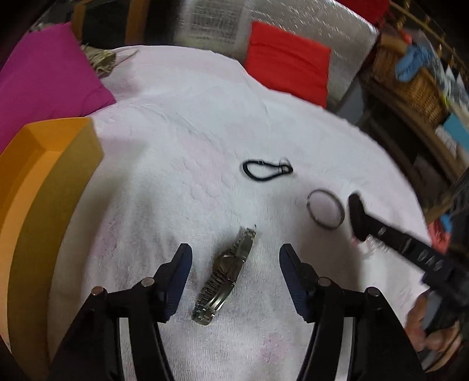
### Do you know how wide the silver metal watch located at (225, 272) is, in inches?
approx. 0.9 in

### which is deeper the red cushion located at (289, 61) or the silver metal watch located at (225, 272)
the red cushion

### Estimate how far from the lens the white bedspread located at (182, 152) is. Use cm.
approx. 22.0 cm

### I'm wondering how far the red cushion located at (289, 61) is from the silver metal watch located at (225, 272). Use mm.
approx. 805 mm

